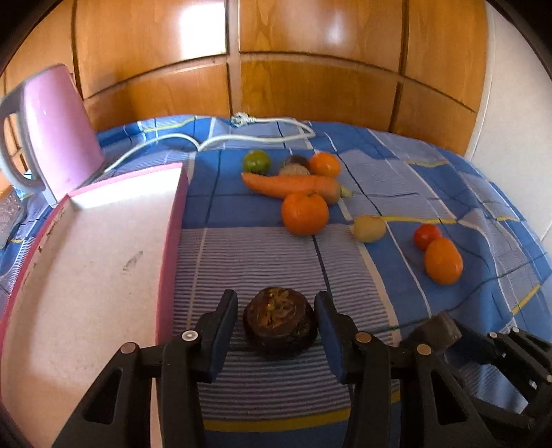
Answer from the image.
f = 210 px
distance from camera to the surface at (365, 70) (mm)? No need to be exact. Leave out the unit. 326
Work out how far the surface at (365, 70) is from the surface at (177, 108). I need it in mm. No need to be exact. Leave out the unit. 422
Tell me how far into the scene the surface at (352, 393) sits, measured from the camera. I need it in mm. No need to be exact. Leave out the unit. 90
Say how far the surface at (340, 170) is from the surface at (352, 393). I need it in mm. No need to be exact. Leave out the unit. 235
